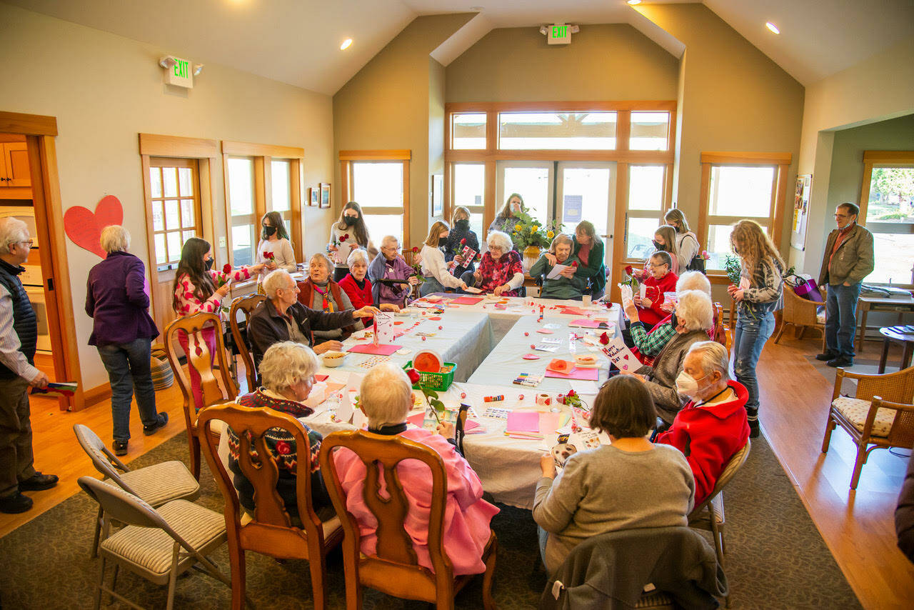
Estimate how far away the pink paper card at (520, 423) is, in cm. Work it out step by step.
Edges: (506, 420), (539, 421)
Actual span ≈ 15.3 cm
Span in the image = √((539 - 506)² + (421 - 420)²) = 33 px
Focal length ≈ 620 px
Distance from the camera = focal length × actual span / span in the image = 620 × 15.3 / 33 = 287.5 cm
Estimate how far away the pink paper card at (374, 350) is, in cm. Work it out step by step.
Edges: (347, 351), (402, 346)
Actual span ≈ 35.4 cm
Span in the image = √((402 - 347)² + (351 - 346)²) = 55 px
Distance from the camera = focal length × actual span / span in the image = 620 × 35.4 / 55 = 399.1 cm
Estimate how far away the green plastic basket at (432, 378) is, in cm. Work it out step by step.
Edges: (402, 367), (455, 369)
Actual span ≈ 27.9 cm
Span in the image = √((455 - 402)² + (369 - 367)²) = 53 px
Distance from the camera = focal length × actual span / span in the image = 620 × 27.9 / 53 = 326.4 cm
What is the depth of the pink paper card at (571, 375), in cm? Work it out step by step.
Edges: (545, 371), (598, 374)
Actual span ≈ 30.8 cm
Span in the image = √((598 - 545)² + (374 - 371)²) = 53 px
Distance from the camera = focal length × actual span / span in the image = 620 × 30.8 / 53 = 360.3 cm
